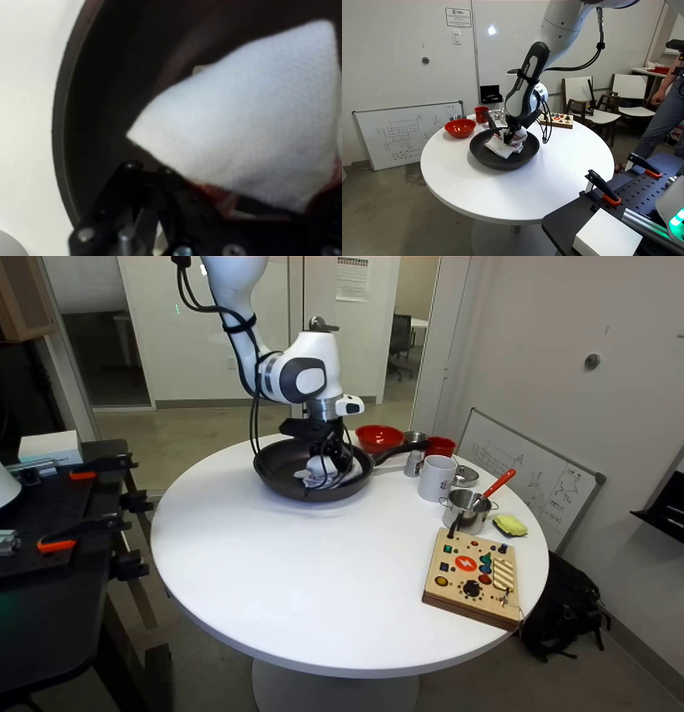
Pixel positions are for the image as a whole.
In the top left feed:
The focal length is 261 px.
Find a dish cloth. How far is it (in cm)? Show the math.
Position in the image: (255, 121)
Edge pixels: (203, 184), (335, 31)
Size in the image = √((335 - 203)² + (184 - 31)²) = 202 px
Real size ≈ 8.5 cm
Distance from the camera = focal length × real size / size in the image = 261 × 8.5 / 202 = 11.0 cm
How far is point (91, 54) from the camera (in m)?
0.140
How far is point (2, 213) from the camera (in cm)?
26.0
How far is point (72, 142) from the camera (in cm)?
16.1
